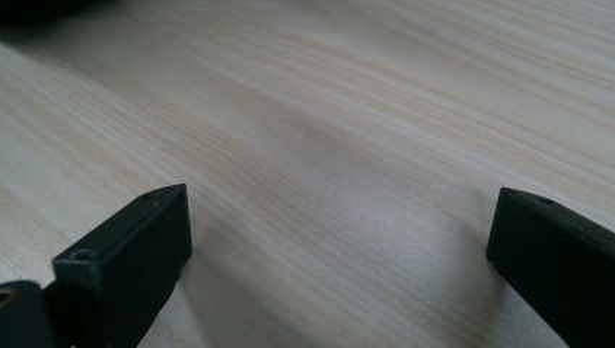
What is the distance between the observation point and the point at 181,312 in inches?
3.61

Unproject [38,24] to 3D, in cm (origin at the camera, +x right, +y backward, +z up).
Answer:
(-12.7, -14.9, 7.1)

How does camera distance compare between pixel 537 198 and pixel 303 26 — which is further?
pixel 303 26

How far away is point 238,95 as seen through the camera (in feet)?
0.419

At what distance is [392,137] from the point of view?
4.67 inches

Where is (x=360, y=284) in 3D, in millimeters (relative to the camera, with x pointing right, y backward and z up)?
(16, -95, -33)

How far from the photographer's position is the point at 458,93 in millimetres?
128

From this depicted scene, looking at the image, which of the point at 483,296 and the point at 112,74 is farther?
the point at 112,74

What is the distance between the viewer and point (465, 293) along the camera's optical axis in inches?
3.68

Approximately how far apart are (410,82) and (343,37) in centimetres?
3.8

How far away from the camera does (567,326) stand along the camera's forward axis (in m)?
0.062

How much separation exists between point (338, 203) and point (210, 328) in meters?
0.054

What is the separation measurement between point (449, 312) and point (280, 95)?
3.77 inches

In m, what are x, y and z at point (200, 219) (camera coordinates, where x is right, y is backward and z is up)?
(-0.035, -0.104, -0.015)

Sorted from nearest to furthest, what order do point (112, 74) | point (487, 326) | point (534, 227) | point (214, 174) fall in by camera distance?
point (534, 227) → point (487, 326) → point (214, 174) → point (112, 74)

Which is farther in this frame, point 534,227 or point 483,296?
point 483,296

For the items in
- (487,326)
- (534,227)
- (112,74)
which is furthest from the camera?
(112,74)

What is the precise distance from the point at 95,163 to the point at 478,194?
0.136 meters

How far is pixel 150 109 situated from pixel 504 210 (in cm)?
12.5

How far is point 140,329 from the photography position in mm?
63

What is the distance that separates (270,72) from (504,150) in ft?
0.316

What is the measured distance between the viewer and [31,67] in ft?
0.444

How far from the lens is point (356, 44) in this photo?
14.1 centimetres
